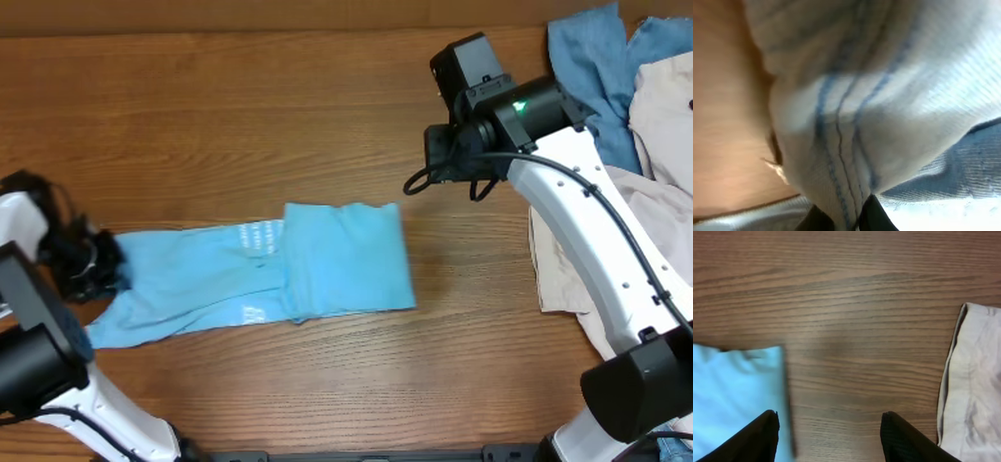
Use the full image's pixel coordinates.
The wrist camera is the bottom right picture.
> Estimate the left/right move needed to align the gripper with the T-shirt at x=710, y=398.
16 cm left
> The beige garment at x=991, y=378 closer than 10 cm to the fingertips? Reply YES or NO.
NO
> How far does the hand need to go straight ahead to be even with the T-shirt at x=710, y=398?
15 cm
